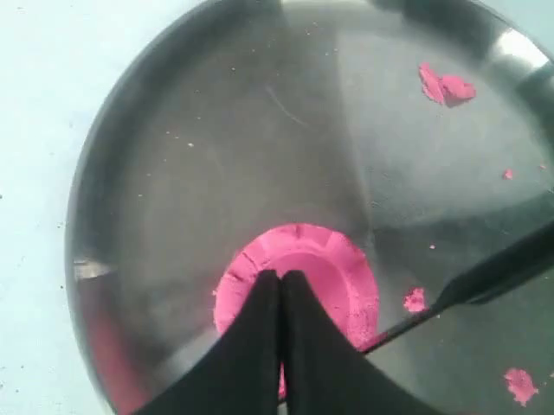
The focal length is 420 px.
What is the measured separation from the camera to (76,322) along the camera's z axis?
176 millimetres

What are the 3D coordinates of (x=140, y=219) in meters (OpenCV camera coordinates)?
(-0.059, 0.014, 0.187)

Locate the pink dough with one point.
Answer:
(333, 268)

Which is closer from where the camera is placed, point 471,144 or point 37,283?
point 37,283

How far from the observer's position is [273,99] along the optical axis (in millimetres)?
208

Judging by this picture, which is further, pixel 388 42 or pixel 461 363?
pixel 388 42

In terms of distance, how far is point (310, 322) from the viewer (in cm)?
8.7

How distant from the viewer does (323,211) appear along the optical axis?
19.8cm

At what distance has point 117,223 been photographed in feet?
0.61

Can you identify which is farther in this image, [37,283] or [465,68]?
[465,68]

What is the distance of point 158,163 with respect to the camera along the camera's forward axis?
0.637ft

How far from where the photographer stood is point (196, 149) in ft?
0.65

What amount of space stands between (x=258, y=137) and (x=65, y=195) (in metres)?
0.09

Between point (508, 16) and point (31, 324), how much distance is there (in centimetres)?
28.2

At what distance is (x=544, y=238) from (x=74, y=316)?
8.36 inches

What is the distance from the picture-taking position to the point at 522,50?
22.0 centimetres

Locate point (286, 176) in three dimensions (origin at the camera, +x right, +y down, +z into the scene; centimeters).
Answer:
(0.5, -0.5, 20.1)

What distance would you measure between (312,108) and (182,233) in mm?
87
